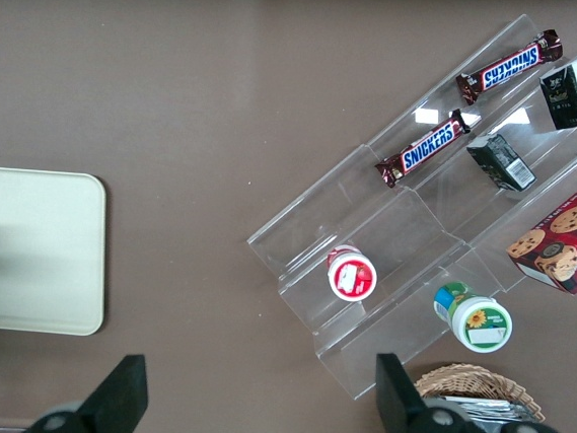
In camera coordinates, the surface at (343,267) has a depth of 408 mm.
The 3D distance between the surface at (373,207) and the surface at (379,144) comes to 93 mm.
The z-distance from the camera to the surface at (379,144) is 588 mm.
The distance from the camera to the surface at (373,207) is 601 mm.
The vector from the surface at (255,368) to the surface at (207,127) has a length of 385 mm.
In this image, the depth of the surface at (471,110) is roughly 573 mm.
